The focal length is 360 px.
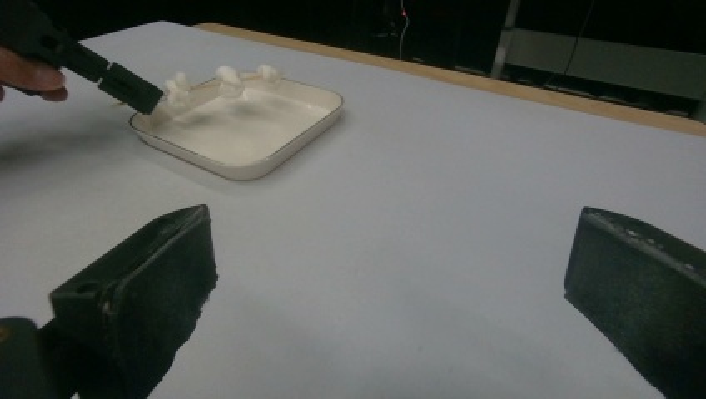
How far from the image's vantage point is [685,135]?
0.335 metres

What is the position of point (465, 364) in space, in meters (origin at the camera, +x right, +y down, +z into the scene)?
(0.052, 0.077, 0.167)

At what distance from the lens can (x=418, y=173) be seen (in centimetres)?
28.4

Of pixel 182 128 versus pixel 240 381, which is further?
pixel 182 128

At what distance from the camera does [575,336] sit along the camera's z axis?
0.585ft

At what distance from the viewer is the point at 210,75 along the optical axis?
43.8 centimetres

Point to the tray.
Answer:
(322,117)

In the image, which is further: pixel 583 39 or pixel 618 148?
pixel 583 39

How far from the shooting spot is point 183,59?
0.482 m

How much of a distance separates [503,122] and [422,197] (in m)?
0.153

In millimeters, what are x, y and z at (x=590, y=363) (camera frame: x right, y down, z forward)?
(111, 77, 168)

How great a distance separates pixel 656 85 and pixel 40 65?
1.823 meters

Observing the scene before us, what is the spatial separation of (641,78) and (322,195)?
168.2 centimetres

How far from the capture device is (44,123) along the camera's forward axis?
0.340m

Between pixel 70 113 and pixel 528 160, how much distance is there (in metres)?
0.431

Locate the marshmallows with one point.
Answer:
(225, 78)

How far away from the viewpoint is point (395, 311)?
0.188 m

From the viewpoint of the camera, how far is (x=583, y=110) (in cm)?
40.3

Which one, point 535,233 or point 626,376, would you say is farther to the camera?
point 535,233
